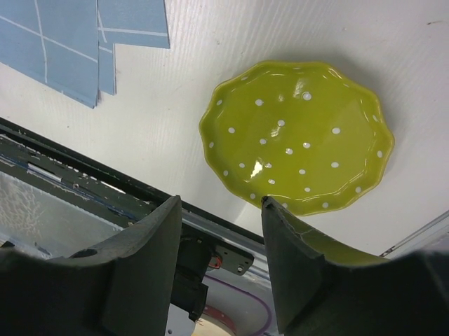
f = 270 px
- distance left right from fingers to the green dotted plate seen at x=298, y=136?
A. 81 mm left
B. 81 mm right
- B
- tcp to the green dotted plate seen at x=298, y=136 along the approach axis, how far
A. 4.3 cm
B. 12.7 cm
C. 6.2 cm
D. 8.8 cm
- B
